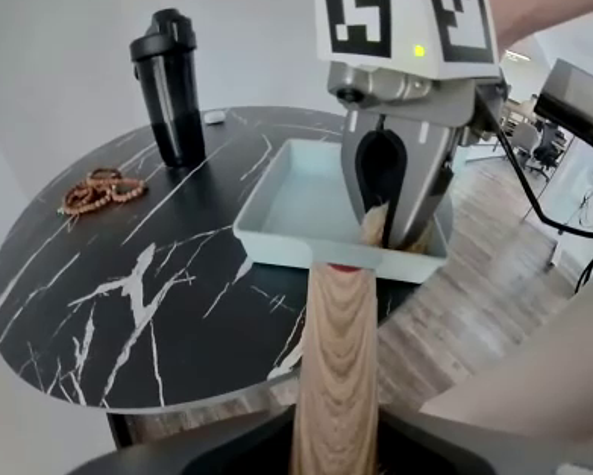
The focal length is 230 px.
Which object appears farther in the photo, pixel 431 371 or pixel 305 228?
pixel 431 371

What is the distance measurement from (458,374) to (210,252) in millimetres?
1008

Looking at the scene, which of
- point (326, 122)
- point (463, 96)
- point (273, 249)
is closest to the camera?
point (463, 96)

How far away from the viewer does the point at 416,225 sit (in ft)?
0.507

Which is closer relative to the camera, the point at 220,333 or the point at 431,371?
the point at 220,333

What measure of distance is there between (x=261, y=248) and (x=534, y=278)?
1.828 meters

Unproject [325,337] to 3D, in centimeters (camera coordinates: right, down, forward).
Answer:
(1.3, 4.6, 9.9)

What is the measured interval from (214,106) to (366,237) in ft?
3.186

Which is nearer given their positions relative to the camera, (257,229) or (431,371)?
(257,229)

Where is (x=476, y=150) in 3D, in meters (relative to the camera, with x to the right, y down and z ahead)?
(2.414, -1.342, 2.621)

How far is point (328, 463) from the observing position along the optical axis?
5.3cm

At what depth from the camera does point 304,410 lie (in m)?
0.072

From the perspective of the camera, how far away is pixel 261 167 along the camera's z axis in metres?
0.339

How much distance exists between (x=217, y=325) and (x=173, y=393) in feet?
0.176

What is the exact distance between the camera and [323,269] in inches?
5.25

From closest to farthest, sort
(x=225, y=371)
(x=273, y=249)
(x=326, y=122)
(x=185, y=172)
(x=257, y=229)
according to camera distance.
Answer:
(x=225, y=371) → (x=273, y=249) → (x=257, y=229) → (x=185, y=172) → (x=326, y=122)

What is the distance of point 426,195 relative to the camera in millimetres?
138

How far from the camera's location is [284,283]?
0.178 metres

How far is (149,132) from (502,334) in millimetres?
1577

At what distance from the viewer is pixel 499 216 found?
5.136 ft

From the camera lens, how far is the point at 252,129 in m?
0.496

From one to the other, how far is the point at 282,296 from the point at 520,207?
2811 mm

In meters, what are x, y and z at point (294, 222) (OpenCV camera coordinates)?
(-0.002, -0.015, 0.235)
